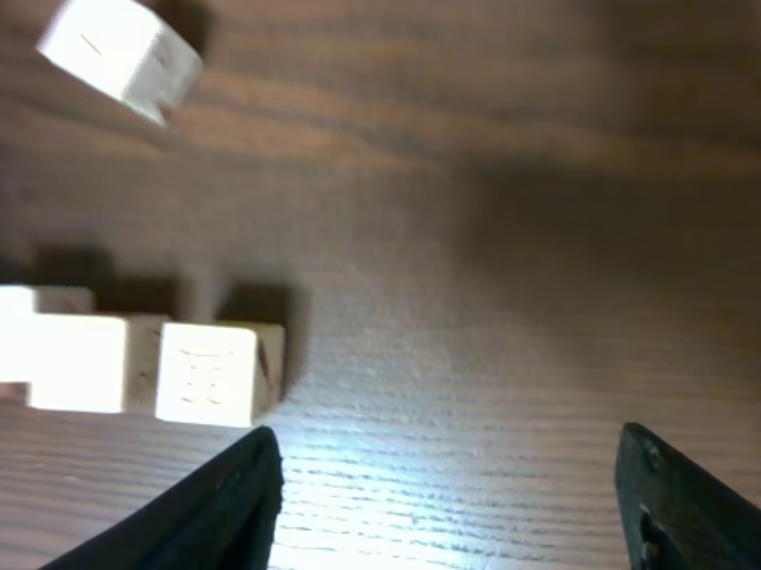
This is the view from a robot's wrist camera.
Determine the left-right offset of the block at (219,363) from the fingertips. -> left by 0.068 metres
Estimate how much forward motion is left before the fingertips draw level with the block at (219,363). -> 0.062 metres
